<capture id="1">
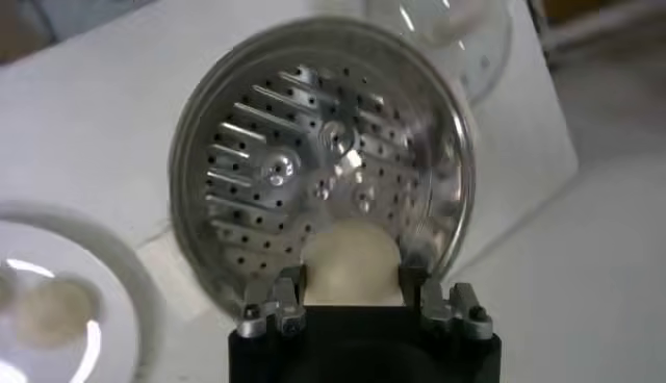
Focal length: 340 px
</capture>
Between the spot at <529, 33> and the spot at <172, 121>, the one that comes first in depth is the spot at <172, 121>.
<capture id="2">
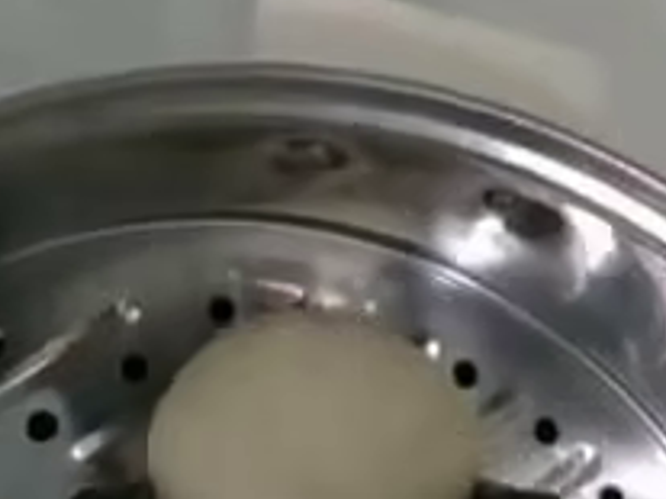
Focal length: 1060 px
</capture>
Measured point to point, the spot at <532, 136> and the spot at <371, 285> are 0.051 m apart.
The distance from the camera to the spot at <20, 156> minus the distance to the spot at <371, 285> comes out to -0.033 m.
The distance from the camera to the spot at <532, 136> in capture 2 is 0.240 m.
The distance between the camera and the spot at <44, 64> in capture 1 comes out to 0.394 m.
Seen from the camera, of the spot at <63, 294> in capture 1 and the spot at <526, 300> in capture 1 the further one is the spot at <526, 300> in capture 1.
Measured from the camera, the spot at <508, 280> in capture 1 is 0.595 m away.
